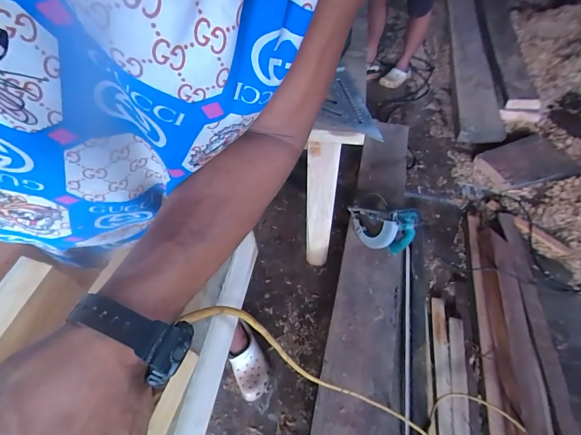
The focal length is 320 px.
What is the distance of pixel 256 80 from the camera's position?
211 mm

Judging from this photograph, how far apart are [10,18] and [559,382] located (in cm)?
152.8

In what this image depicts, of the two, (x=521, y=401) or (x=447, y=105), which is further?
(x=447, y=105)

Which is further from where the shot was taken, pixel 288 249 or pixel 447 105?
pixel 447 105

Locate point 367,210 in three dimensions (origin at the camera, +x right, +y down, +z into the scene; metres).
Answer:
(0.281, -0.026, 1.177)

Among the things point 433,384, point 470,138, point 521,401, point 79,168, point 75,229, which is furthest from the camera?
point 470,138

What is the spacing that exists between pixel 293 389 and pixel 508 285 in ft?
3.267

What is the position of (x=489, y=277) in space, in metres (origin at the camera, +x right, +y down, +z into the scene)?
(0.774, 0.231, 1.248)

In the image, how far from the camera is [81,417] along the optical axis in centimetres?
17.9

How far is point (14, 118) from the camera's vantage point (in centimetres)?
19.2

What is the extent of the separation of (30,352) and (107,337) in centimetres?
4.0

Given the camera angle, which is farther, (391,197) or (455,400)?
(391,197)

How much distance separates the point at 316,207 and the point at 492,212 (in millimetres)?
1020

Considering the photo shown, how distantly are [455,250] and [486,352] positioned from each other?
1.494 ft

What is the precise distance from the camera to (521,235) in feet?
5.123

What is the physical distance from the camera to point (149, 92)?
18.8cm

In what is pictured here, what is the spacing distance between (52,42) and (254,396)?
112.9cm

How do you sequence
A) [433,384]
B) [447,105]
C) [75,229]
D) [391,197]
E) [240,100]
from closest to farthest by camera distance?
1. [240,100]
2. [75,229]
3. [433,384]
4. [391,197]
5. [447,105]

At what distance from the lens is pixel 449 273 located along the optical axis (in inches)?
54.08

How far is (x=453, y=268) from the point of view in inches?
54.65

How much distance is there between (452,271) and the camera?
1.383 meters

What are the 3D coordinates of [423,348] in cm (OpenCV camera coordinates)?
(47.5, 47.0, 115.1)

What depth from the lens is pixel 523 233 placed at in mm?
1554
